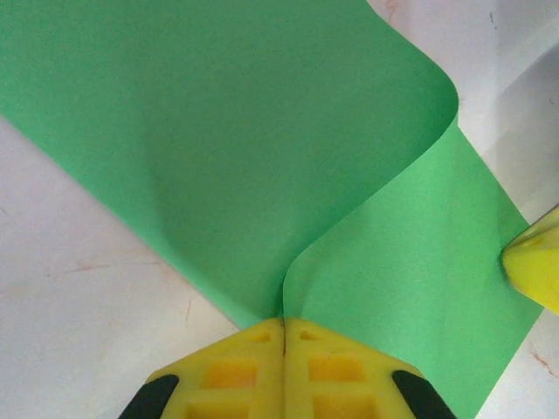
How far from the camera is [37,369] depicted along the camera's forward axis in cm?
8.4

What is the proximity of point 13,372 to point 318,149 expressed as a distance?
98 mm

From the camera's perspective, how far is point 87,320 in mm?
87

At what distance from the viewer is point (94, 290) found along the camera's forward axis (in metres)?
0.087

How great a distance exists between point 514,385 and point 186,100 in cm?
15.8

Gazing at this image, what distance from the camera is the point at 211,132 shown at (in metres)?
0.095

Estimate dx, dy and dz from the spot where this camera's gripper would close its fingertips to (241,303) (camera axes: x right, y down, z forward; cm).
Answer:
(-1.3, -0.8, 0.5)

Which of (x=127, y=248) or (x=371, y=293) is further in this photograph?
(x=371, y=293)

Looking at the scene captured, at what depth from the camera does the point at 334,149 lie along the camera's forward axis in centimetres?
10.7

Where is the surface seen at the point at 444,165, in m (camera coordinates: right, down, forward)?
(0.057, -0.015, 0.118)

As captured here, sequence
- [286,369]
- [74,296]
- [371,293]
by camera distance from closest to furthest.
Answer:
[286,369] → [74,296] → [371,293]

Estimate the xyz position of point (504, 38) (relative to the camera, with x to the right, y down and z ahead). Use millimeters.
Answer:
(84, -64, 127)

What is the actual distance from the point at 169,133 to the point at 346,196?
56mm

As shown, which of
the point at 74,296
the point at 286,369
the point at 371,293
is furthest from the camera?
the point at 371,293

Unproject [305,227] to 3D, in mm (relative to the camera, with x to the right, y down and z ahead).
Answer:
(8, 6, 104)

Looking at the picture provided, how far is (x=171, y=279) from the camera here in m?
0.093

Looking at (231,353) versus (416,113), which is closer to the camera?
(231,353)

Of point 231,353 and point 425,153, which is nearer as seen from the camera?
point 231,353

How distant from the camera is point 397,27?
11.3 centimetres

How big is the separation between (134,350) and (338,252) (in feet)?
0.210

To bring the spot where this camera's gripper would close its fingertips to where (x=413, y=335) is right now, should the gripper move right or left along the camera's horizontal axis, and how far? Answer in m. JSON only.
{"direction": "right", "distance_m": 0.044}

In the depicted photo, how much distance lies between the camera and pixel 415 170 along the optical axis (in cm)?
11.5

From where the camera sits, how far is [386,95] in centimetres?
11.2

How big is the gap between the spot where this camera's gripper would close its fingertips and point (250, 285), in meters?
0.017

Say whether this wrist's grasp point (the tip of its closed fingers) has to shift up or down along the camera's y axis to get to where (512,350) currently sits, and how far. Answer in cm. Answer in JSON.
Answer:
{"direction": "down", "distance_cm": 2.0}

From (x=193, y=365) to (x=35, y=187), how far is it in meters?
0.058

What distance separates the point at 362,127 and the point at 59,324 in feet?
0.332
